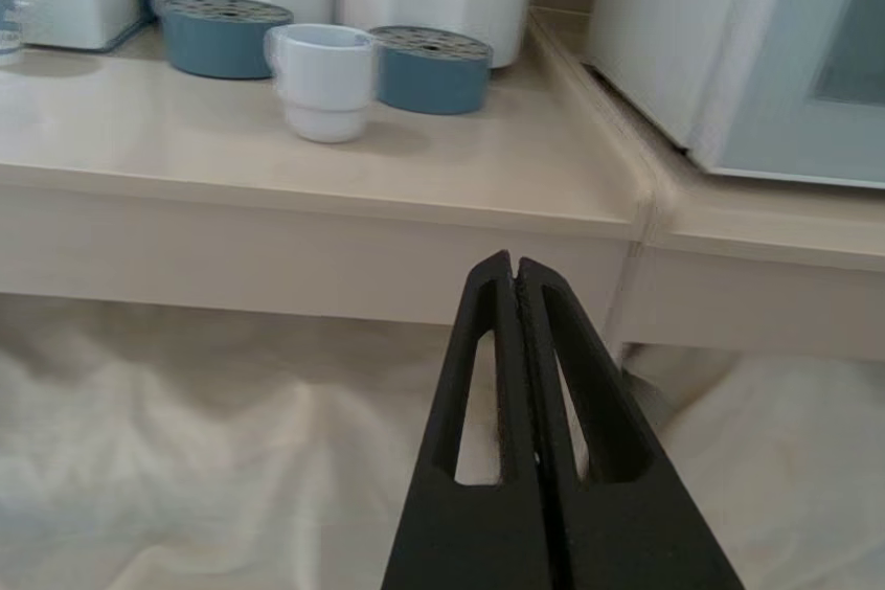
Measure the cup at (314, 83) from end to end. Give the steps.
Real size ≈ 7.3 cm
Edges: (274, 83), (375, 83)
Size in pixels = 375 − 274 = 101 px
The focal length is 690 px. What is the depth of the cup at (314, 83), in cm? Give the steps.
Depth = focal length × real size ÷ size in pixels = 690 × 7.3 ÷ 101 = 49.9 cm
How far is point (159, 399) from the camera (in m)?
0.69
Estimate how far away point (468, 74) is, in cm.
62.1
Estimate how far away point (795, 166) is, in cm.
56.7
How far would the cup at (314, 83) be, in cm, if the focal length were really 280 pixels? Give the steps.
Depth = focal length × real size ÷ size in pixels = 280 × 7.3 ÷ 101 = 20.2 cm
